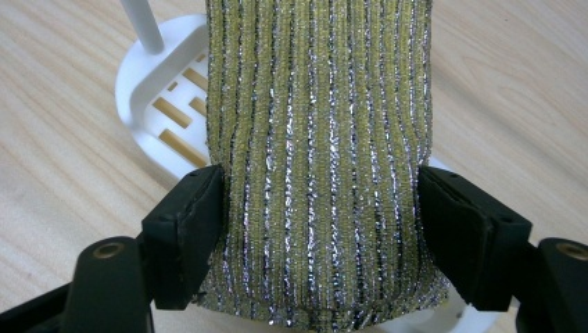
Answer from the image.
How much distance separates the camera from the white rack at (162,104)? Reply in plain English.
It's 12.1 centimetres away.
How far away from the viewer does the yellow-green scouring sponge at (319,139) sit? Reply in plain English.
It's about 8.0 centimetres away.
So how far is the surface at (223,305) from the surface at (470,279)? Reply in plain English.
About 6.3 centimetres apart.
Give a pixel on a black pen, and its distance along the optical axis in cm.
No black pen in view, so I can't say.
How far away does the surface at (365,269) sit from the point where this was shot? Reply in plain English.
7.8 centimetres from the camera.
